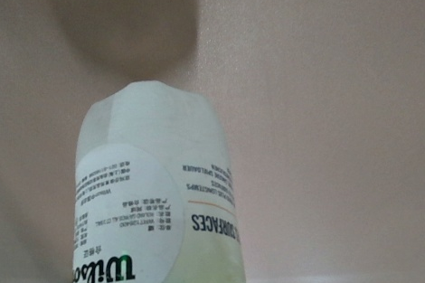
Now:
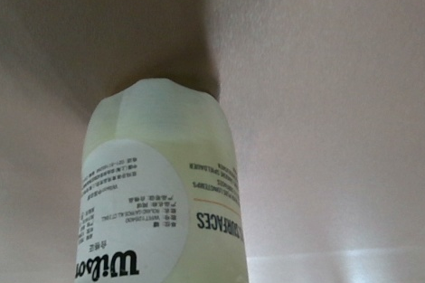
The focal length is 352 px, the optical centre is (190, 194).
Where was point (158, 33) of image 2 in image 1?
[114, 36]
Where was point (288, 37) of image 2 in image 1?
[209, 47]
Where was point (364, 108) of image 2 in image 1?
[278, 115]
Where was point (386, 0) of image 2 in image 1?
[274, 24]
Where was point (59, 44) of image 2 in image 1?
[38, 39]
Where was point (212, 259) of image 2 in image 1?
moved
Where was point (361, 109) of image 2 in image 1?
[275, 116]
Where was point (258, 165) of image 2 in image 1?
hidden
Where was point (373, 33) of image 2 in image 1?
[270, 49]
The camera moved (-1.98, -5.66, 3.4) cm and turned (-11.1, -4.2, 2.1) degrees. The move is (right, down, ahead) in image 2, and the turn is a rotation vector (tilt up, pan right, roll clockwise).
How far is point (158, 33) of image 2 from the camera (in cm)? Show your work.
Same point in image 1: (114, 36)
Lens distortion: small
Corrected for the turn = (114, 36) rotated by (11.1, 4.2, -2.1) degrees = (126, -49)
Parallax in y = -49 - 33 = -82 px
Pixels from centre = -49 - 194 = -243 px
Depth = (focal length * move down - pixels from centre * move ahead) / parallax = (352 * (-5.66) - (-243) * 3.4) / (-82) = (-1992.32 - (-826.2)) / (-82) = -1166.12 / (-82) = 14.2 cm
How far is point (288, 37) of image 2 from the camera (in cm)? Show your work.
Same point in image 1: (209, 47)
Lens distortion: small
Corrected for the turn = (209, 47) rotated by (11.1, 4.2, -2.1) degrees = (231, -44)
Parallax in y = -44 - 37 = -81 px
Pixels from centre = -44 - 194 = -238 px
Depth = (focal length * move down - pixels from centre * move ahead) / parallax = (352 * (-5.66) - (-238) * 3.4) / (-81) = (-1992.32 - (-809.2)) / (-81) = -1183.12 / (-81) = 14.6 cm
